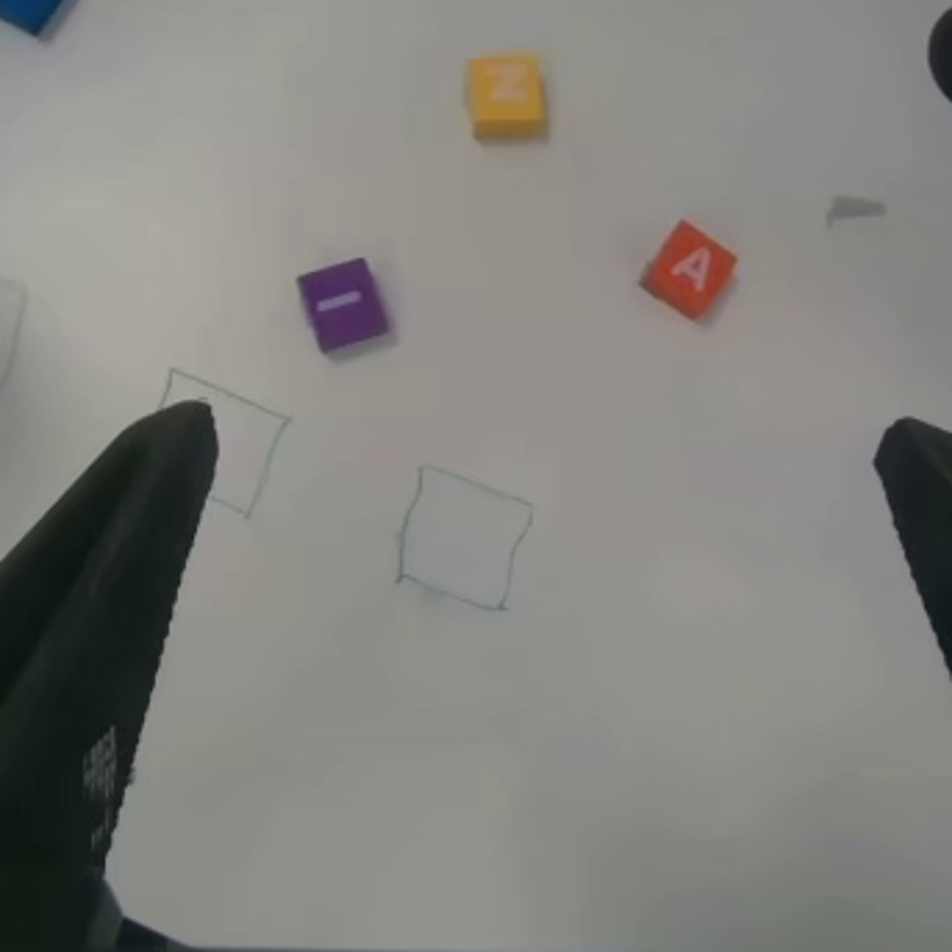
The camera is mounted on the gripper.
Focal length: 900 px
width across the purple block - 3.0 centimeters
